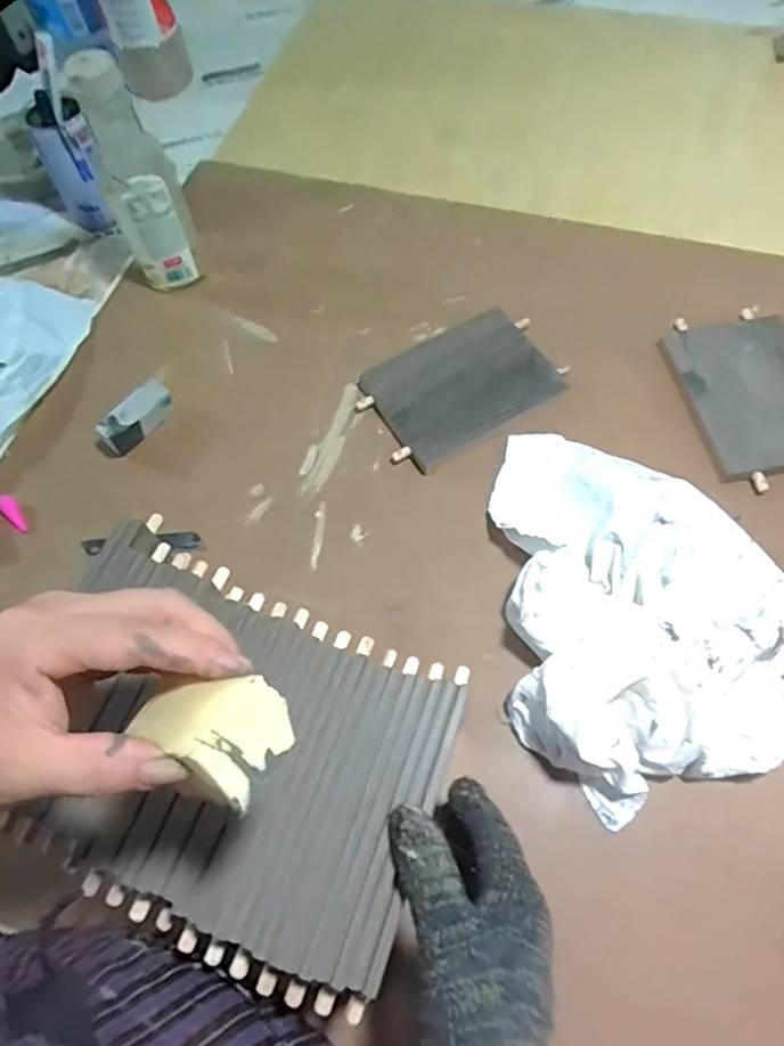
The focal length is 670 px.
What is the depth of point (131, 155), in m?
0.566
